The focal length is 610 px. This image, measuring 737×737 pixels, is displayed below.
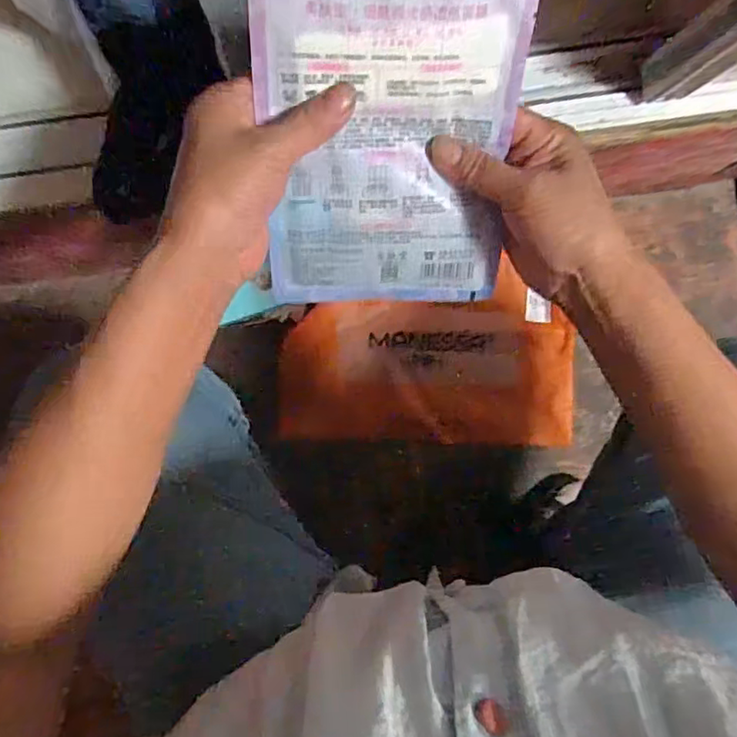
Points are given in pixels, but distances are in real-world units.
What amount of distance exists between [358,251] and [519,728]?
237 mm

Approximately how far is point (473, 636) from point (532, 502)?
0.528 meters

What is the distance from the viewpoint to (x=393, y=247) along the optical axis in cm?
34.2

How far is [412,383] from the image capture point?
2.444 ft

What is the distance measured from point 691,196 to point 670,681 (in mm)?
709

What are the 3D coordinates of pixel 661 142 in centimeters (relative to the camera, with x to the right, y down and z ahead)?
(28.7, -22.3, 59.1)

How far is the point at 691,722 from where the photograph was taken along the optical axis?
198 mm

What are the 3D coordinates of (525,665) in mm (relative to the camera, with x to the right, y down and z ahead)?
(55, 103, 218)

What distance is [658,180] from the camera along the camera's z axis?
26.48 inches

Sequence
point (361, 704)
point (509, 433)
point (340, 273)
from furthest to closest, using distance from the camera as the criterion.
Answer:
point (509, 433), point (340, 273), point (361, 704)

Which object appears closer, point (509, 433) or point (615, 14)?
point (615, 14)

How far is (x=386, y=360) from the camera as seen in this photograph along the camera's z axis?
737mm

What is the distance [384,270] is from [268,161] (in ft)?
0.338

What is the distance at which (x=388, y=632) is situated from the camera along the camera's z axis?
0.242 meters

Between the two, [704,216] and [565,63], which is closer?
[565,63]

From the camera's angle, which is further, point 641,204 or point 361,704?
point 641,204

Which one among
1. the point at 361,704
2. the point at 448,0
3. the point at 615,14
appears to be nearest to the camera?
the point at 361,704

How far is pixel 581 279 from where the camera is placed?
310 millimetres

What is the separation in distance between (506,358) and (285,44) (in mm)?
512

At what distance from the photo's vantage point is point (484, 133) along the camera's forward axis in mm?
317

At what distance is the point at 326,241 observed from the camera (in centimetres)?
33.8

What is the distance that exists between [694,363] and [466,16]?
0.201 m

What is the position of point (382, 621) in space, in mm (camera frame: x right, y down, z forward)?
(5, 102, 251)
